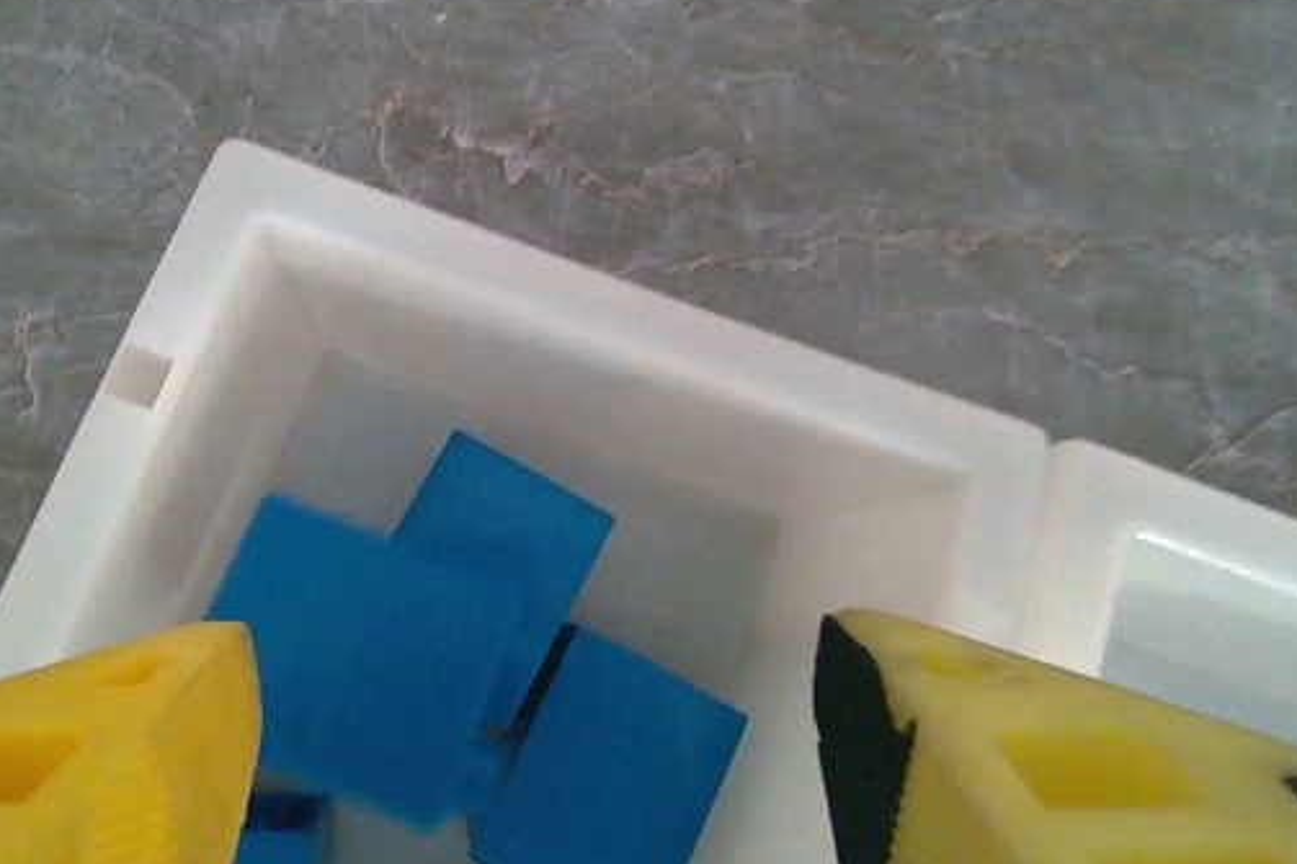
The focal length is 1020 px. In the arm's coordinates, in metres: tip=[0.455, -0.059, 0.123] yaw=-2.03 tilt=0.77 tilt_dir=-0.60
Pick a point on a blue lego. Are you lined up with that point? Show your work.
Blue lego: at (594, 821)
Where the gripper would land if it went straight down: (486, 651)
Offset right in the picture ≈ 0.019 m
Offset up in the picture ≈ -0.026 m
Picture right, in the arm's axes = (cos(yaw), sin(yaw)) = (cos(-2.03), sin(-2.03)) = (-0.443, -0.896)
Picture up, in the arm's axes = (-sin(yaw), cos(yaw)) = (0.896, -0.443)
Move = offset right × picture right + offset up × picture up = 0.019 × (-0.443, -0.896) + (-0.026) × (0.896, -0.443) = (-0.032, -0.006) m
Goal = tip + move = (0.455, -0.059) + (-0.032, -0.006) = (0.423, -0.065) m
Distance to move = √((-0.032)² + (-0.006)²) = 0.033 m
Lined up (within 0.02 m)? 0.033 ≥ 0.02, so no
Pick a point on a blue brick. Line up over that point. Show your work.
Blue brick: at (382, 640)
Where the gripper would land if it went straight down: (486, 651)
Offset right in the picture ≈ -0.014 m
Offset up in the picture ≈ 0.002 m
Picture right, in the arm's axes = (cos(yaw), sin(yaw)) = (cos(-2.03), sin(-2.03)) = (-0.443, -0.896)
Picture up, in the arm's axes = (-sin(yaw), cos(yaw)) = (0.896, -0.443)
Move = offset right × picture right + offset up × picture up = -0.014 × (-0.443, -0.896) + 0.002 × (0.896, -0.443) = (0.008, 0.012) m
Goal = tip + move = (0.455, -0.059) + (0.008, 0.012) = (0.463, -0.047) m
Distance to move = √(0.008² + 0.012²) = 0.014 m
Lined up already (within 0.02 m)? 0.014 < 0.02, so yes
